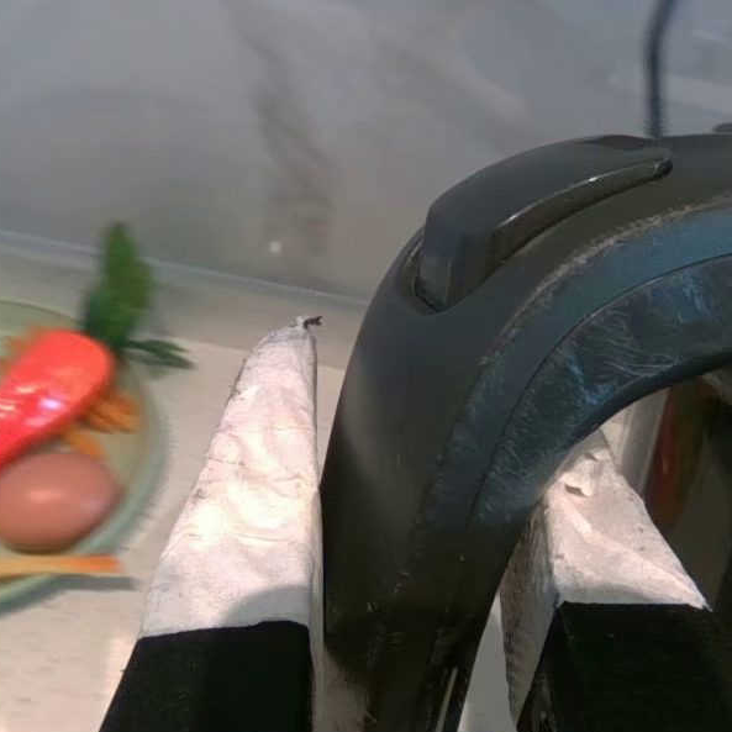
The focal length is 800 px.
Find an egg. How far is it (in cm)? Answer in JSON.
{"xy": [56, 491], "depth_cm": 36.1}
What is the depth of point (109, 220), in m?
0.454
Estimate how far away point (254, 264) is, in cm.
47.4
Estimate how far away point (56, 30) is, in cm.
38.1
